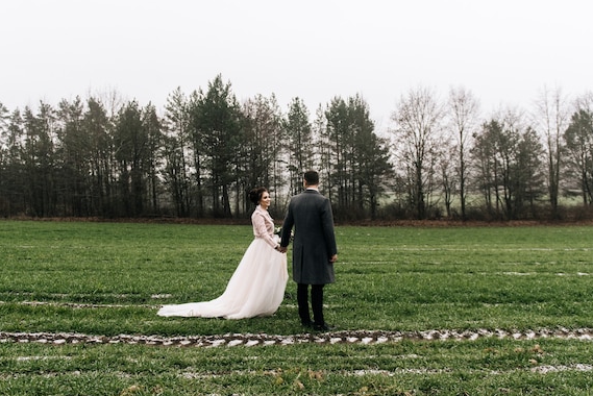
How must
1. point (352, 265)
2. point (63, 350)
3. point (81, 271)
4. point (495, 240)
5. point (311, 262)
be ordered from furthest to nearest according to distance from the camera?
point (495, 240)
point (352, 265)
point (81, 271)
point (311, 262)
point (63, 350)

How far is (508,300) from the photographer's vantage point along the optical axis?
919cm

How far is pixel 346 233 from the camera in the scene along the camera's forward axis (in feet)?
106

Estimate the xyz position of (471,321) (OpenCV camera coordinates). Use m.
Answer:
(3.10, 2.19, 7.29)

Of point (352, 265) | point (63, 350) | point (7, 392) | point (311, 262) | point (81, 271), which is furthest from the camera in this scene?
point (352, 265)

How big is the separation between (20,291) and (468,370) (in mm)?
9546

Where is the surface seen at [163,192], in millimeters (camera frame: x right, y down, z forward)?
(-15891, -679, 48668)

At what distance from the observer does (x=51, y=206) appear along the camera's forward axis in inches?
1976

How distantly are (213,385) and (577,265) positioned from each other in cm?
1466

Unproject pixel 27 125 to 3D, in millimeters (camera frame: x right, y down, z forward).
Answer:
(-34989, -9421, 53041)

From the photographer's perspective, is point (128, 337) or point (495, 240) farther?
point (495, 240)

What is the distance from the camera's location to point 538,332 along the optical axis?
6689mm

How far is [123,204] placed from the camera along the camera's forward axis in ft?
153

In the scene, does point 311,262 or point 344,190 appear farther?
point 344,190

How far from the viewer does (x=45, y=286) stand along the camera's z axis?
32.3ft

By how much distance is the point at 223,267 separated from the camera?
13.7 m

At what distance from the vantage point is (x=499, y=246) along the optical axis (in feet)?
74.1

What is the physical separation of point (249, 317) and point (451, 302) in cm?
447

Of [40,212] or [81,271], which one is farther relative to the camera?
[40,212]

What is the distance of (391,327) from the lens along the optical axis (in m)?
6.87

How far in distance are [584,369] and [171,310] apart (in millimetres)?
6575

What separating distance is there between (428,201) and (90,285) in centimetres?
4544

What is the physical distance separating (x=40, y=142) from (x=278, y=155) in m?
29.1
